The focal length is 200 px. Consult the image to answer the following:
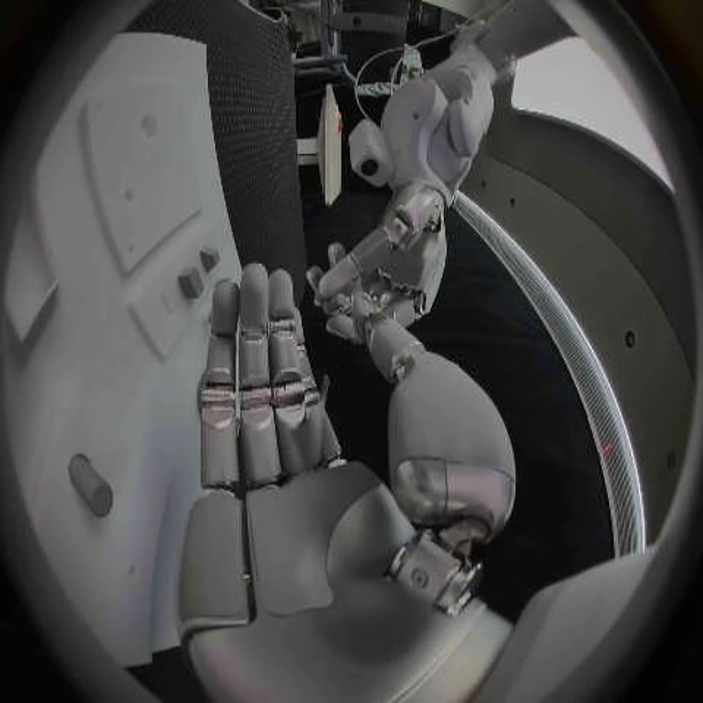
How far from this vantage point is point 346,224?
1.807 metres

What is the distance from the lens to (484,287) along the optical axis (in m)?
1.377

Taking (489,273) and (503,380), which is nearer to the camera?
(503,380)

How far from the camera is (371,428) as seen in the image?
2.631 ft

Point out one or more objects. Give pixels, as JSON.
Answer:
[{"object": "short grey peg", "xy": [90, 485]}]

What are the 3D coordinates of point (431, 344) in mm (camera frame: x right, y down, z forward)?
(471, -23, 1030)

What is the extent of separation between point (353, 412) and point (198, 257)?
76.3 centimetres

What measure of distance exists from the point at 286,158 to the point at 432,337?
98.9 centimetres

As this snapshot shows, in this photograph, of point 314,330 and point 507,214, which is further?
point 507,214

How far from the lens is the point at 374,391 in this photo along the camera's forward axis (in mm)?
893

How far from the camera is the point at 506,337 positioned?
1089 millimetres

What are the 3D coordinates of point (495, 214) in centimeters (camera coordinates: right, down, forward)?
(168.3, -122.5, 163.0)

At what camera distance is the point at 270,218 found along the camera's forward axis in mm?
350

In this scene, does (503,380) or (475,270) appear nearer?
(503,380)

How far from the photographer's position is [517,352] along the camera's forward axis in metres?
1.026

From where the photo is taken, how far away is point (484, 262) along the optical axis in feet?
5.291

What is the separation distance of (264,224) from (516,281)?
2.246 m
